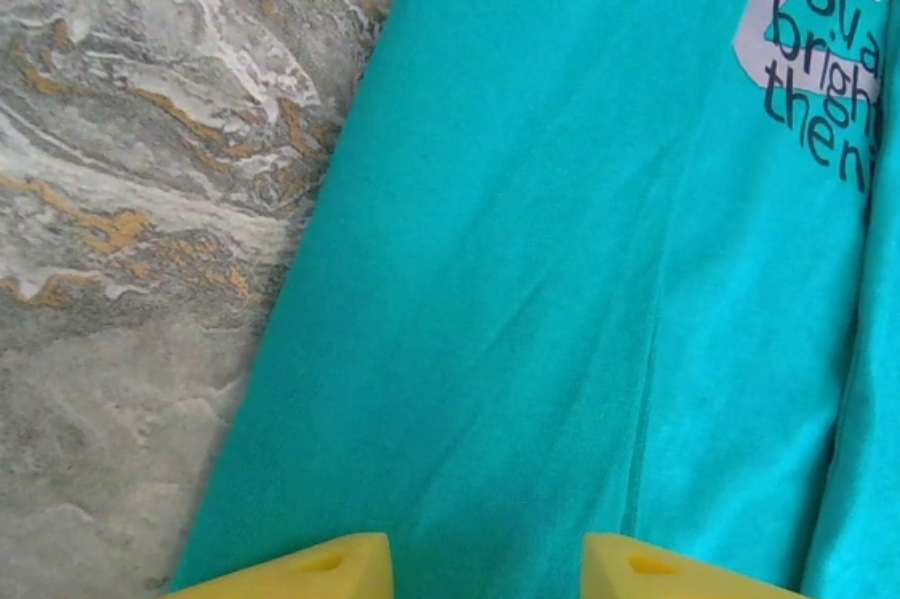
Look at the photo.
How much more forward travel do the fingers need to be level with the teal cloth at 564,319?
39 millimetres

L/R offset to the teal cloth at 564,319 from the tips?
15 millimetres right

In the wrist camera, up or down from the end effector centerline, how far is the teal cloth at 564,319?
23 millimetres up

